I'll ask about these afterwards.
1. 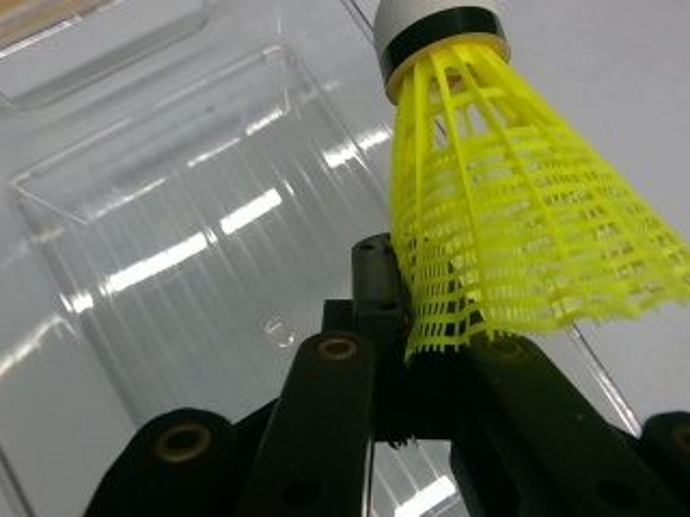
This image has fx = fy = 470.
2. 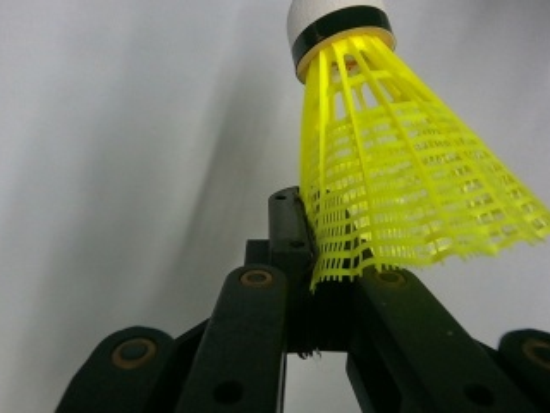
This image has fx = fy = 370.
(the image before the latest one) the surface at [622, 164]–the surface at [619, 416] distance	12.1 centimeters.
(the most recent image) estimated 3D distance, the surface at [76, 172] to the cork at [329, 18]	13.6 centimeters.
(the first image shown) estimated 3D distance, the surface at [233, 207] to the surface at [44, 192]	8.7 centimeters.
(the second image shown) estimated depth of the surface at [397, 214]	7.2 centimeters.
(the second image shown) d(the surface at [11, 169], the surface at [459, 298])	21.8 centimeters.
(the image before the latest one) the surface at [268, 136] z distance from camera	22.4 centimeters.
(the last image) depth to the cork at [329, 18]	8.0 centimeters.
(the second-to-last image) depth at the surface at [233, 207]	21.8 centimeters.
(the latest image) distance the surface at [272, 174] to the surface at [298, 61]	9.0 centimeters.
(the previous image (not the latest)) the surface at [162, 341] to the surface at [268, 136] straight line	10.6 centimeters.
